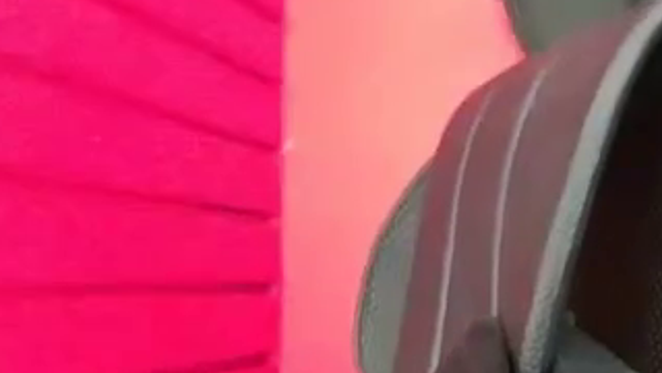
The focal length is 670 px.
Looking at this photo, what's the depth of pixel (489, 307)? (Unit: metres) ~0.11 m
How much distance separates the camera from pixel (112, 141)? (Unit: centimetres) ~24 cm
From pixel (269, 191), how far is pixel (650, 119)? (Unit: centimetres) ~20 cm
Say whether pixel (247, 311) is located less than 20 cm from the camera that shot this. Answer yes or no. no
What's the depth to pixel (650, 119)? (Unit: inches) ~6 in
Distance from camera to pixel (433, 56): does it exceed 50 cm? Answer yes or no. no
